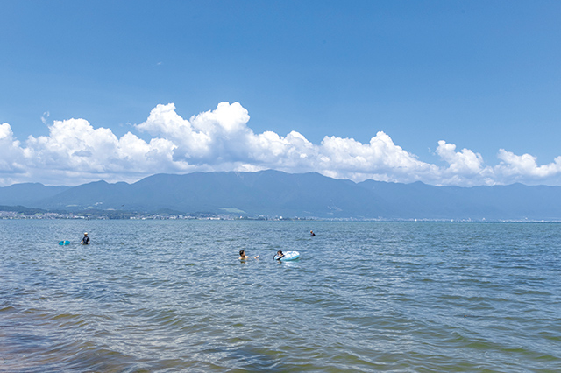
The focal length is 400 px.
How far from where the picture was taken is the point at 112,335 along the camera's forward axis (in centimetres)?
1596

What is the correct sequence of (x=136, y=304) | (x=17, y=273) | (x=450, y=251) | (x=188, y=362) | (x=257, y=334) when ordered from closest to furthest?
(x=188, y=362) → (x=257, y=334) → (x=136, y=304) → (x=17, y=273) → (x=450, y=251)

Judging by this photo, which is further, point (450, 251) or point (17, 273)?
point (450, 251)

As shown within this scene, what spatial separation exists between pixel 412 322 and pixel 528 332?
4509 millimetres

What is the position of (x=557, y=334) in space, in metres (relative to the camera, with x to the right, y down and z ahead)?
(11.34, 6.08, 17.90)

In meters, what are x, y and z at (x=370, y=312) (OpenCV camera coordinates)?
(4.39, 6.28, 20.73)

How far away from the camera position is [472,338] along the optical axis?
1681cm

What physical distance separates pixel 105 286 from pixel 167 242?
51.3 meters

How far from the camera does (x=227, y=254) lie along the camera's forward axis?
176 ft

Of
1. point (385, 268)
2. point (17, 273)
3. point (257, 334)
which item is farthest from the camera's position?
point (385, 268)

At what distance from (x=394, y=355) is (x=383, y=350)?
0.53 metres

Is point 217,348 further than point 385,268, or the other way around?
point 385,268

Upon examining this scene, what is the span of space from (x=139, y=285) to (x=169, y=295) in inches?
175

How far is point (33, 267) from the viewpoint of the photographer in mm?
36047

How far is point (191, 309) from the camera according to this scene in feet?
67.9

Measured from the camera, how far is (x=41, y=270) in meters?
33.9

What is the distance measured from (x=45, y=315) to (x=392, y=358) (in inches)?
635

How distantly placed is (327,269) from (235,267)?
8790 mm

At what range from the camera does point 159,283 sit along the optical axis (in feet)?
93.8

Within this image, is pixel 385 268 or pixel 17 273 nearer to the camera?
pixel 17 273

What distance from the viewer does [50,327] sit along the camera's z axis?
17.1m

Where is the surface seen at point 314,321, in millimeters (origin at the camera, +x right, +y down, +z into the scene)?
(1467, 6217, 18850)

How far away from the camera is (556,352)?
51.0ft
